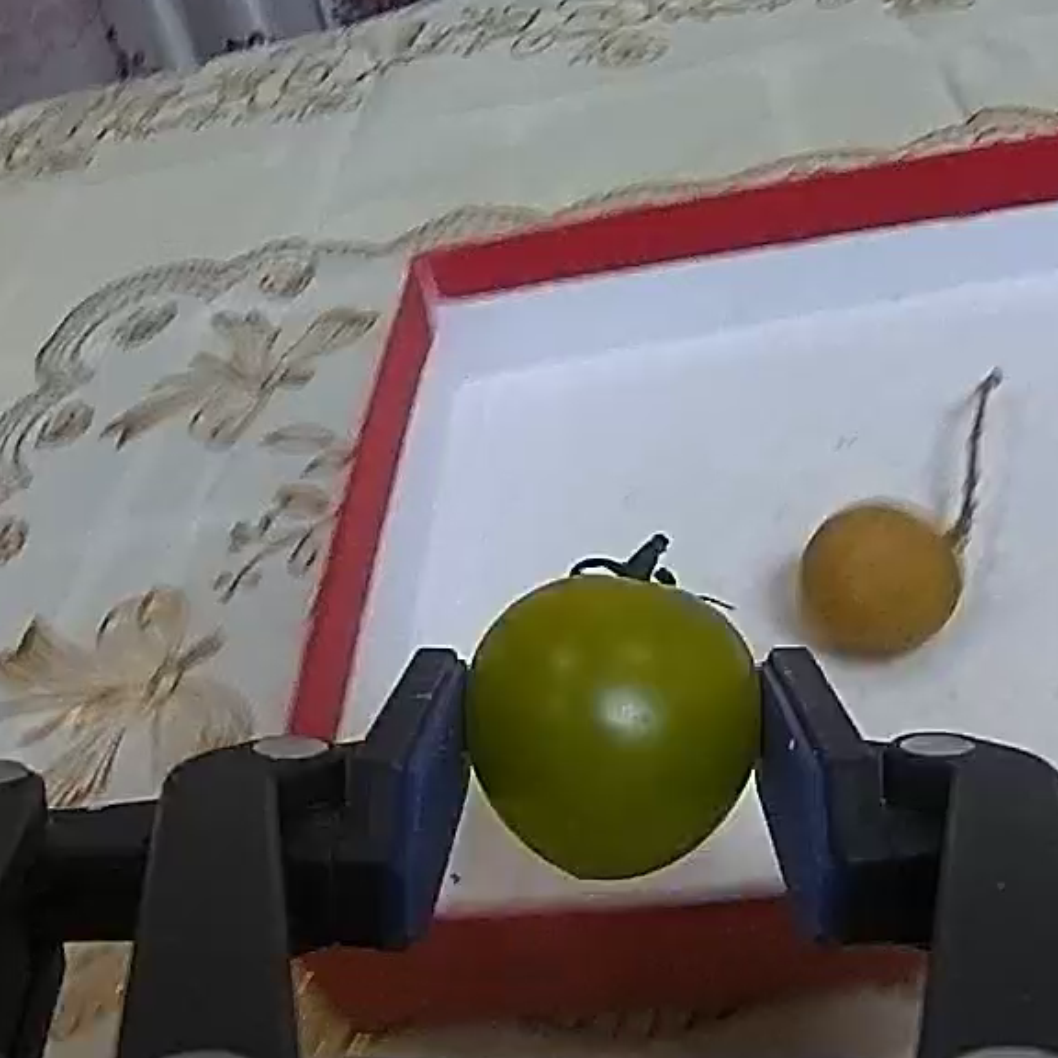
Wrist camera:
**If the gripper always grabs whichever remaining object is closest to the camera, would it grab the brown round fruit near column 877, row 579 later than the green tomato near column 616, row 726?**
Yes

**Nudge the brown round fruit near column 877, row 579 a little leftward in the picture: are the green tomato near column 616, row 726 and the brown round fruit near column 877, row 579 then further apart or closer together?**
Closer together

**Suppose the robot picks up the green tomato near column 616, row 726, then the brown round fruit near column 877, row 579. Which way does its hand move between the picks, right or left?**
Right

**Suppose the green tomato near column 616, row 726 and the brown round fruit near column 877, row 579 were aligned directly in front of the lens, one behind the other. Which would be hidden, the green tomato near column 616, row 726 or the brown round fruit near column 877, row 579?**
The brown round fruit

